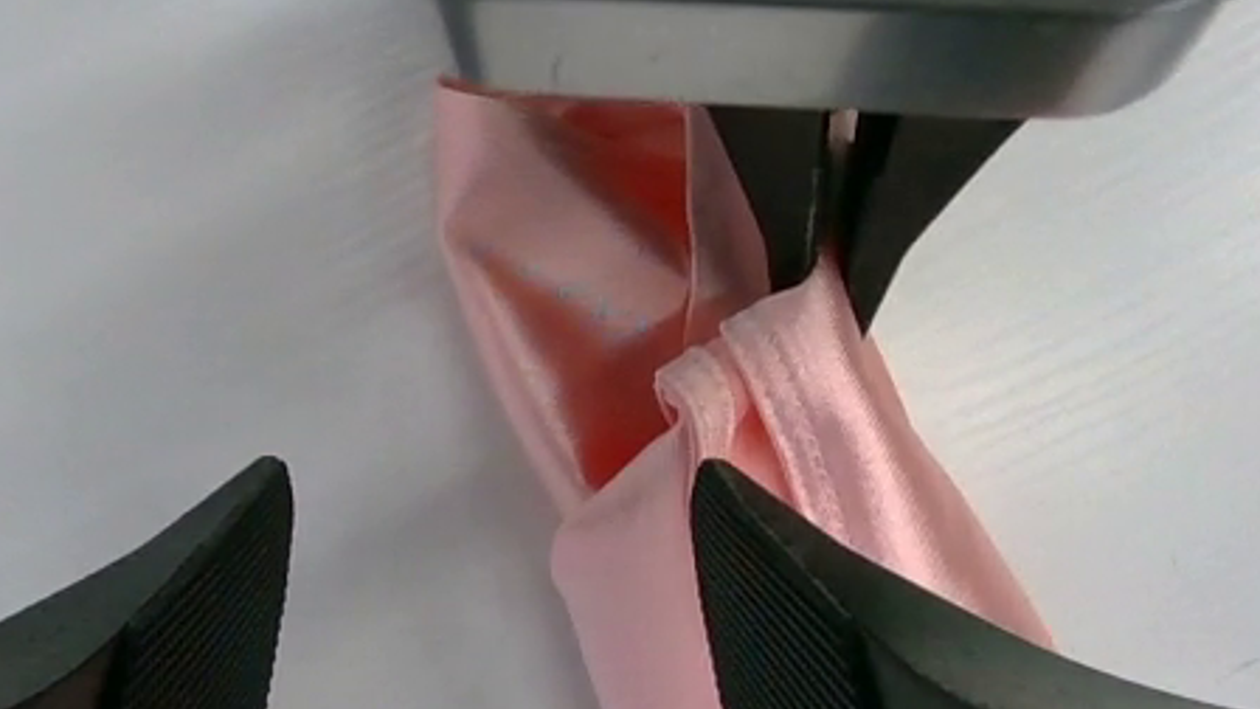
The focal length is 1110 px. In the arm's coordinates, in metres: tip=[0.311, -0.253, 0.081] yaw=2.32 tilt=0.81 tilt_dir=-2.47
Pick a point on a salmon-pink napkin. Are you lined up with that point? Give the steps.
Salmon-pink napkin: pixel (603, 240)
Where the gripper would land if lowered straight down: (464, 430)
Offset right in the image ≈ 0.025 m
Offset up in the image ≈ 0.037 m
Image right, in the arm's axes = (cos(yaw), sin(yaw)) = (cos(2.32), sin(2.32)) = (-0.681, 0.732)
Image up, in the arm's axes = (-sin(yaw), cos(yaw)) = (-0.732, -0.681)
Move = offset right × image right + offset up × image up = 0.025 × (-0.681, 0.732) + 0.037 × (-0.732, -0.681) = (-0.044, -0.007) m
New position = tip + move = (0.311, -0.253) + (-0.044, -0.007) = (0.267, -0.260) m
Length of the move = √((-0.044)² + (-0.007)²) = 0.045 m
Lined up (within 0.02 m)? 0.045 ≥ 0.02, so no
